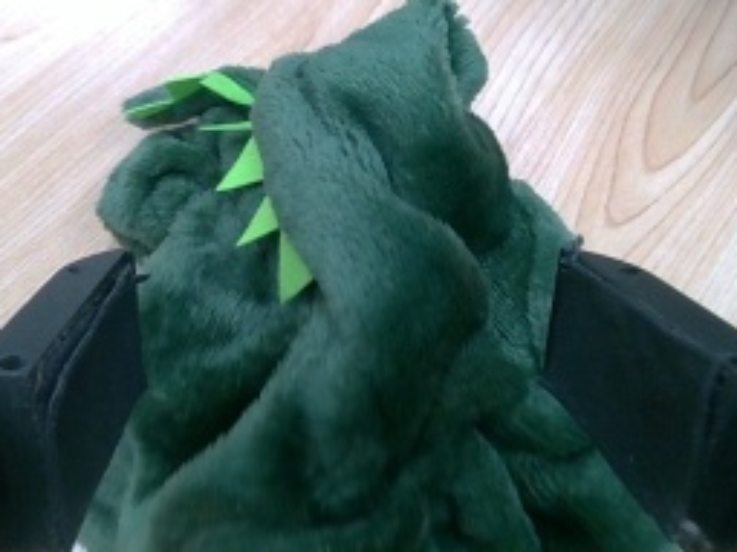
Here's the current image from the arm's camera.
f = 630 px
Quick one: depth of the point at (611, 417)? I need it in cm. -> 9.0 centimetres
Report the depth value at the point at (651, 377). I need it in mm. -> 82 millimetres
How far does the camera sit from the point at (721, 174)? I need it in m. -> 0.236 metres
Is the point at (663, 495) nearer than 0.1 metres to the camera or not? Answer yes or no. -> yes
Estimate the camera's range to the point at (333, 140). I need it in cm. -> 10.7 centimetres
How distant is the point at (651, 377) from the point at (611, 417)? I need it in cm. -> 1.0 centimetres
